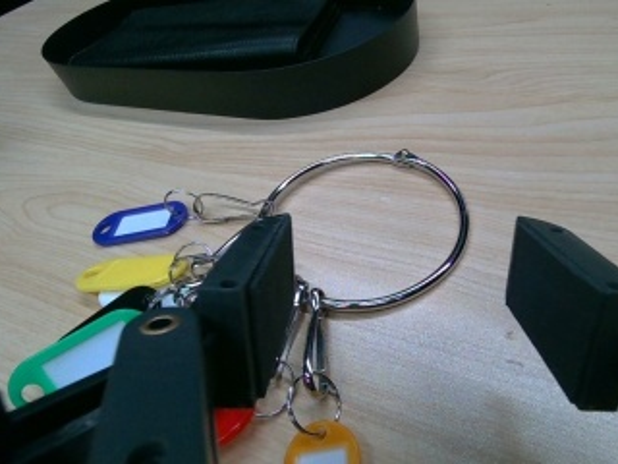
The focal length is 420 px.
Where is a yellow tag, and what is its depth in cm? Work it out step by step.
Pixel: (337, 443)
Edge pixels: (292, 441), (356, 441)
Size in the image = 356 − 292 = 64 px
True size ≈ 1.8 cm
Depth = focal length × true size / size in the image = 420 × 1.8 / 64 = 11.8 cm
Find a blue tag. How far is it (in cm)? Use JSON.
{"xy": [145, 223], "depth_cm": 19.4}
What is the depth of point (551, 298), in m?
0.08
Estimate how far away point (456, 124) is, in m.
0.21
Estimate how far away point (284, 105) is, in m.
0.23
